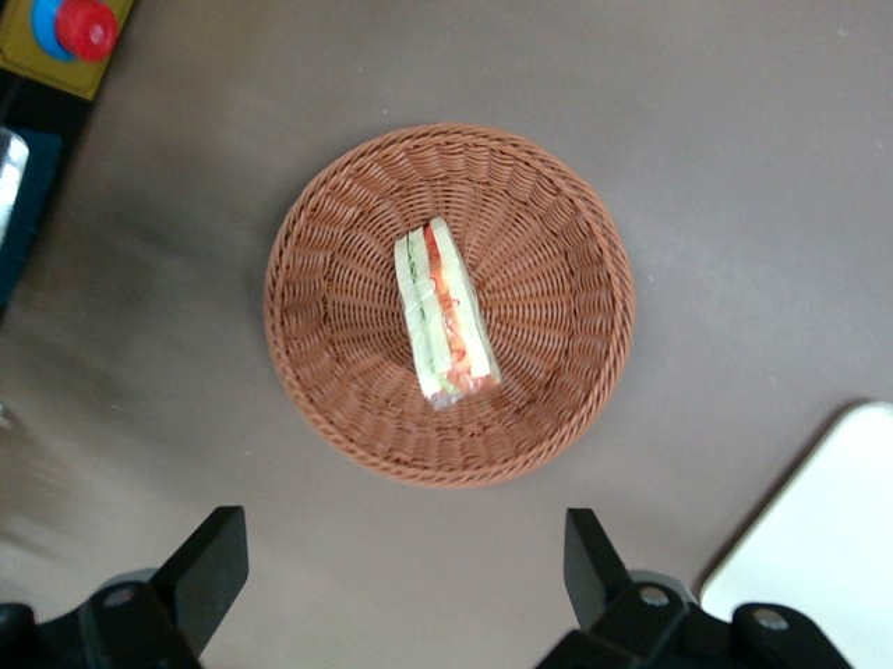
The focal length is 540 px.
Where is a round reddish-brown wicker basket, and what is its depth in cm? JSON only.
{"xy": [558, 363], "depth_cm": 47.4}
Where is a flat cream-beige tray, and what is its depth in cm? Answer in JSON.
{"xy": [823, 530], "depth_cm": 50.8}
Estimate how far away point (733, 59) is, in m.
0.426
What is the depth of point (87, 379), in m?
0.514
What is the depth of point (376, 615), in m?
0.559
